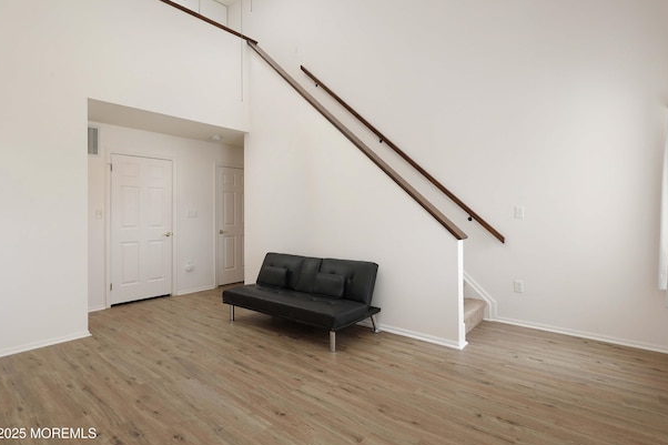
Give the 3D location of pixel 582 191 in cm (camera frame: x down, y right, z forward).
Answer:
(-30, 240, 342)

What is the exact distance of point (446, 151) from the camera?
4203 mm

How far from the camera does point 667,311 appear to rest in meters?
3.06

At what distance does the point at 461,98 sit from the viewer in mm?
4076

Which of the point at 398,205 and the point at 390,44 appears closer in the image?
the point at 398,205

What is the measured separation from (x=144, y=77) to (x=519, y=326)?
16.4 ft

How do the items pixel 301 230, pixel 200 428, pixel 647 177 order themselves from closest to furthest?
pixel 200 428
pixel 647 177
pixel 301 230

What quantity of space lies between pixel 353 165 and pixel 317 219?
31.6 inches

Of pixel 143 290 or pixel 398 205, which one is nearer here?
pixel 398 205

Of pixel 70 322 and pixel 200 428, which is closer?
pixel 200 428

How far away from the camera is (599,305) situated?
3.36 meters

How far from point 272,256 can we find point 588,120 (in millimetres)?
3642

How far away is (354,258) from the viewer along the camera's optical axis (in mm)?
3937

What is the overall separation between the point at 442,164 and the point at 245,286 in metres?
2.71

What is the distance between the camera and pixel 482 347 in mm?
3216

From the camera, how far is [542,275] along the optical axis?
3.68 metres

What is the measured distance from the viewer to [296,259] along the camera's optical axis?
4.20 m

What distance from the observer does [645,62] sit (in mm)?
3095

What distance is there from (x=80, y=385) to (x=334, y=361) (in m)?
1.86

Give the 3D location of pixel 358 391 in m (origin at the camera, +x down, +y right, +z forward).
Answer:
(1.16, 0.17, 2.49)

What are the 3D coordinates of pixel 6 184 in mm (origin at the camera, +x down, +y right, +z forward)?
(-338, -2924, 3262)

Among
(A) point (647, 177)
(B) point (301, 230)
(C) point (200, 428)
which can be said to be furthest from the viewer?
(B) point (301, 230)

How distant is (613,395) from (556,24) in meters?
3.32
